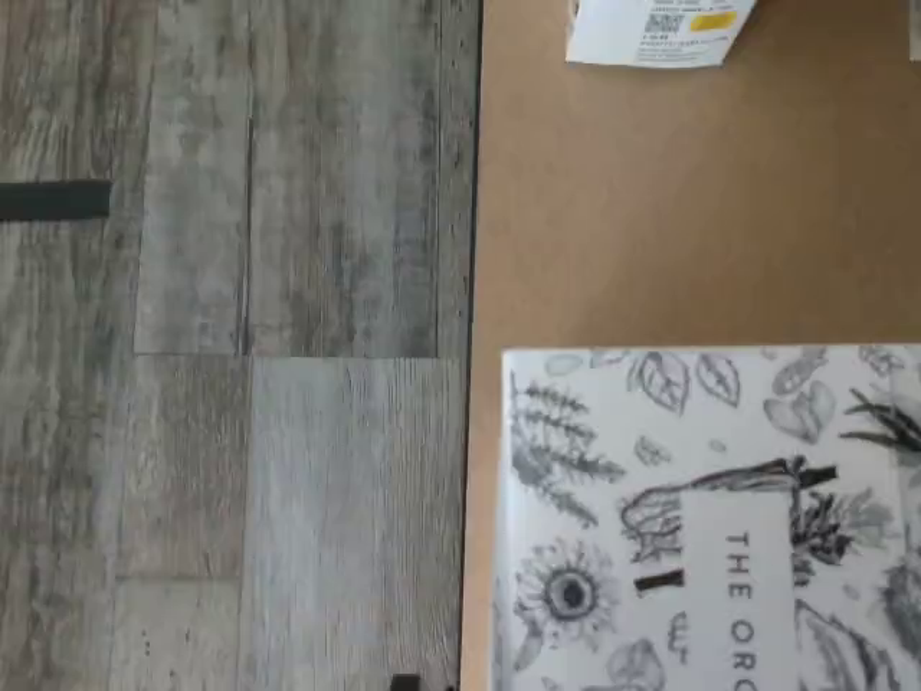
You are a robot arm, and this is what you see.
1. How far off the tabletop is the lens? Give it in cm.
It's 31.1 cm up.
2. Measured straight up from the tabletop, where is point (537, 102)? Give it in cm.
It's 0.0 cm up.
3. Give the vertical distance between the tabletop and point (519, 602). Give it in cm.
Its height is 18.3 cm.
